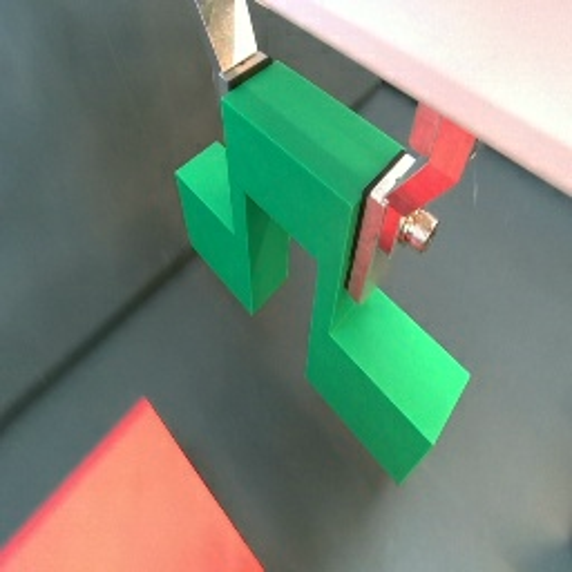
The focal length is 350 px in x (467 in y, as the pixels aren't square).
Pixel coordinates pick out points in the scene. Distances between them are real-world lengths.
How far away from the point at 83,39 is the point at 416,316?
0.888 feet

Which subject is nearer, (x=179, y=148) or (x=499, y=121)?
(x=499, y=121)

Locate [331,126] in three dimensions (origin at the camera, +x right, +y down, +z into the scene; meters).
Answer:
(0.020, -0.047, 0.134)

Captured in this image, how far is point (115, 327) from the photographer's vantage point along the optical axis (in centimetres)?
25.0

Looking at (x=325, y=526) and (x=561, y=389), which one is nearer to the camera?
(x=325, y=526)

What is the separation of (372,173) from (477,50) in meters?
0.060

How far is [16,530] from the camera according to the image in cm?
18.9

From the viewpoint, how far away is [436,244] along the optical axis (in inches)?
11.31

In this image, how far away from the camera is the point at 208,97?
10.99 inches

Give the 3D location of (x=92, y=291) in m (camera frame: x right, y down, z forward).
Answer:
(-0.126, 0.002, 0.235)

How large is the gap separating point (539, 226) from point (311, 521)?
0.268 meters

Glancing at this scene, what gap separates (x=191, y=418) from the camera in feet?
0.717

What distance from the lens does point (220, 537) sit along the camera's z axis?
0.139 m

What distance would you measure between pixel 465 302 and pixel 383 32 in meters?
0.229

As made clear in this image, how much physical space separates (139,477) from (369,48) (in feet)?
0.485

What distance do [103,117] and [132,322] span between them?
10.9cm

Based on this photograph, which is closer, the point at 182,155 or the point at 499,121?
the point at 499,121

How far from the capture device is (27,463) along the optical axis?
0.675ft

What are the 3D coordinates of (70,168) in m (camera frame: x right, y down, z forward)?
(-0.137, -0.059, 0.227)

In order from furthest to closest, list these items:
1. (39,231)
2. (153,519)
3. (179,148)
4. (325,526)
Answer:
(179,148), (39,231), (325,526), (153,519)

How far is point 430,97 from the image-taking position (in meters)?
0.069

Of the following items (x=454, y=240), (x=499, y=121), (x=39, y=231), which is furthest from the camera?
(x=454, y=240)

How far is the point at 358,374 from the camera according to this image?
157mm
